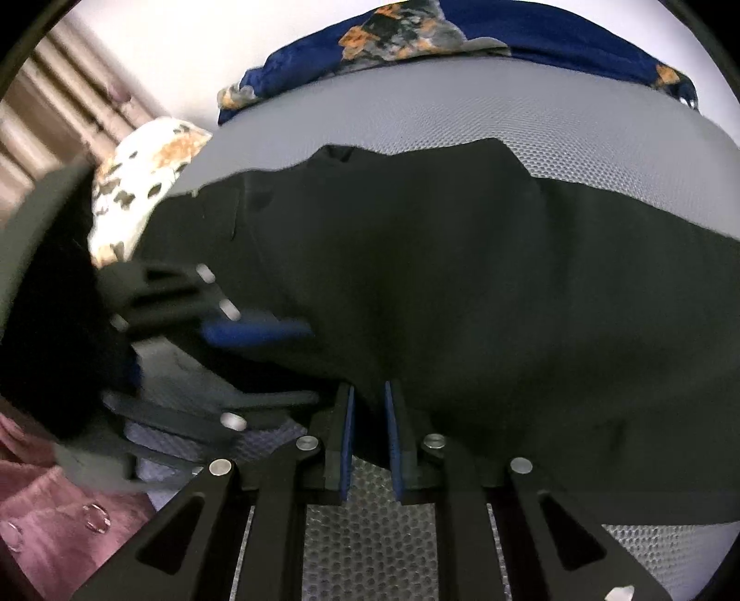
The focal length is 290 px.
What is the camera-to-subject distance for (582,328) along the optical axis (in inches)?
4.44

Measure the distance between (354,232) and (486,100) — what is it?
0.783 ft

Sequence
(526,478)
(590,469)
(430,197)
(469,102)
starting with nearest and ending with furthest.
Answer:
(526,478), (590,469), (430,197), (469,102)

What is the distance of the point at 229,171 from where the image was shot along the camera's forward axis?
368 millimetres

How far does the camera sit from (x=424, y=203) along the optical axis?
16.4cm

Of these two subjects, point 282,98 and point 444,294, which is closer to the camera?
point 444,294

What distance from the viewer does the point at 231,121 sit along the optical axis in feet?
1.755

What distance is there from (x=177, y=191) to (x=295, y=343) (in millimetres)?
547

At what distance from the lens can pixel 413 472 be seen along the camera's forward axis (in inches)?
2.73

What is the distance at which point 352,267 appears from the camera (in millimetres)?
165

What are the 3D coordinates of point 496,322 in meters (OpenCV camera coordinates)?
(0.062, 0.004, 0.128)

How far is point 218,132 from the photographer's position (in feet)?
1.774

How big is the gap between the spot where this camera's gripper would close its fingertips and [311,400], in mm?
29

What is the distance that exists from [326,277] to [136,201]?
0.666 metres

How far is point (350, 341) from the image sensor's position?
15.0cm

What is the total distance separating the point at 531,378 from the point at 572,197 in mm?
125

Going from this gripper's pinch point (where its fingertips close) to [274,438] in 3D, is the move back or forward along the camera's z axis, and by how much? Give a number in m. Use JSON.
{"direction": "forward", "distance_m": 0.025}

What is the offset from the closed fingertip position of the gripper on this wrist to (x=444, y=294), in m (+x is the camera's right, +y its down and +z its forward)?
(0.037, -0.046, 0.012)

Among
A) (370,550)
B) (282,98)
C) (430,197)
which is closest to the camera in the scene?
(370,550)

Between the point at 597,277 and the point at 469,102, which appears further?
the point at 469,102

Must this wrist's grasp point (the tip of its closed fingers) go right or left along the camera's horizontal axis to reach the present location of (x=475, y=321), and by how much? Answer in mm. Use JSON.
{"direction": "right", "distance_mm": 50}

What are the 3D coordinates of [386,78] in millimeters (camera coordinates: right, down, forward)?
(28, -365, 328)

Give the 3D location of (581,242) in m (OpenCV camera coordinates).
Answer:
(0.124, -0.042, 0.128)

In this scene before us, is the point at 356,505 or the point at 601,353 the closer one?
the point at 601,353

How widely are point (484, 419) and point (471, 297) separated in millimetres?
60

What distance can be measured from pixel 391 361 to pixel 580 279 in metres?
0.112

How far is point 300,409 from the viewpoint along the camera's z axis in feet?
0.427
